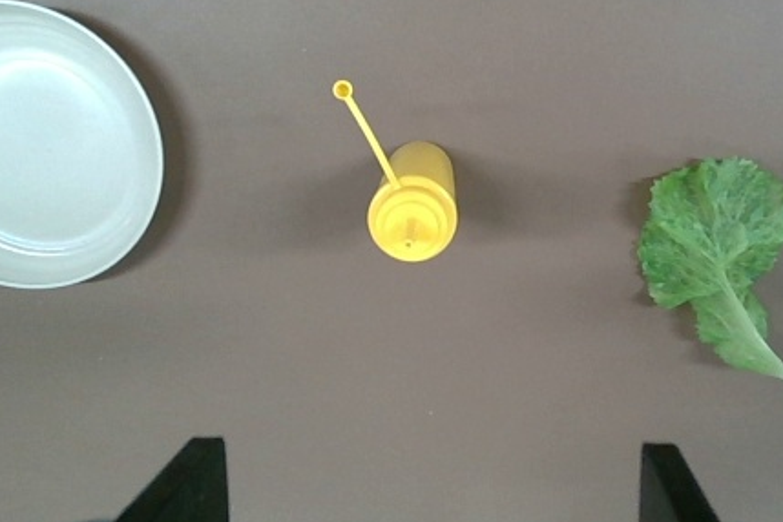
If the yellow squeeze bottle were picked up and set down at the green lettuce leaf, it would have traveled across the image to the right.
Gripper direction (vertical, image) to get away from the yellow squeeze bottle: down.
